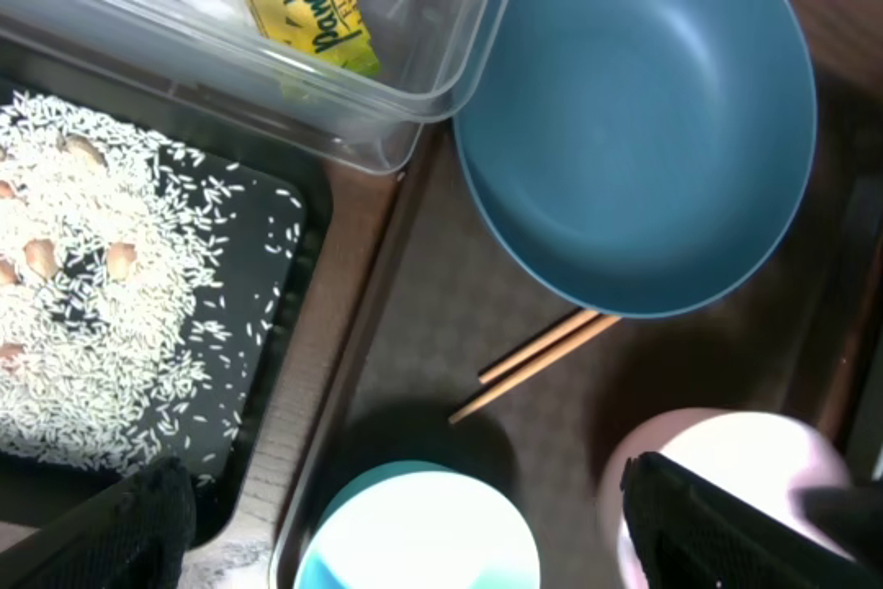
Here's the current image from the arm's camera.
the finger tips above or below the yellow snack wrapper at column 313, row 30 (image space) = below
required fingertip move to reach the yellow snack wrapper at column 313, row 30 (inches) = 2 left, 3 up, 8 forward
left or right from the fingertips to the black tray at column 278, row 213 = left
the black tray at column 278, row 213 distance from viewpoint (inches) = 11
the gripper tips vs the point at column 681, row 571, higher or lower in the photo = higher
